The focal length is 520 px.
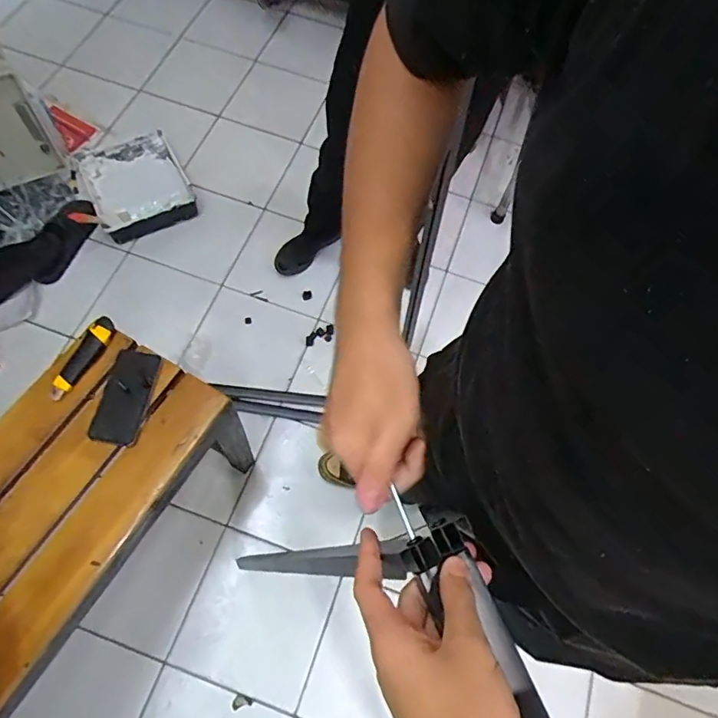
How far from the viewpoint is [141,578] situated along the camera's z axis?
108.4cm

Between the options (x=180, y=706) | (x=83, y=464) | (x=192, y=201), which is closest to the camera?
(x=83, y=464)

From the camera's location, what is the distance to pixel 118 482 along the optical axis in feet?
2.622

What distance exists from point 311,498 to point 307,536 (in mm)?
86

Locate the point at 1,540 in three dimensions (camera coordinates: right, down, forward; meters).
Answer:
(-0.512, 0.259, 0.741)

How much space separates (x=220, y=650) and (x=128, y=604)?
0.213 meters

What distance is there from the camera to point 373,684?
3.563 feet

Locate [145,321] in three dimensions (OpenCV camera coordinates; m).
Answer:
(-0.583, -0.101, 1.413)

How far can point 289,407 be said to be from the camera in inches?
50.99

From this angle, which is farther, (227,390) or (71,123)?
(71,123)

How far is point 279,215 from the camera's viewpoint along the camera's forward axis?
151.0cm

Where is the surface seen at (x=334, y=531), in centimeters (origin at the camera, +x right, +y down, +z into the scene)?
(-5.8, 40.0, 119.9)

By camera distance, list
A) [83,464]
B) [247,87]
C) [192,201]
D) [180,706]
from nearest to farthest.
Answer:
[83,464]
[180,706]
[192,201]
[247,87]

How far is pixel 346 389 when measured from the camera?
1.150 feet

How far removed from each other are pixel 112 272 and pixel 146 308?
5.43 inches

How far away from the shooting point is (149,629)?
106.4 cm

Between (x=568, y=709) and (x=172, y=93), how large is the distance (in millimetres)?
1977

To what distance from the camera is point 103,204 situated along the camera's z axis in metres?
1.410

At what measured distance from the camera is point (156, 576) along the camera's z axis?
43.23 inches

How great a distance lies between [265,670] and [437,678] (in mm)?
963

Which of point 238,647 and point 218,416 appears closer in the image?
point 218,416

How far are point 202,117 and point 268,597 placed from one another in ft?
4.410

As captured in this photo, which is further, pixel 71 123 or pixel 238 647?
pixel 71 123
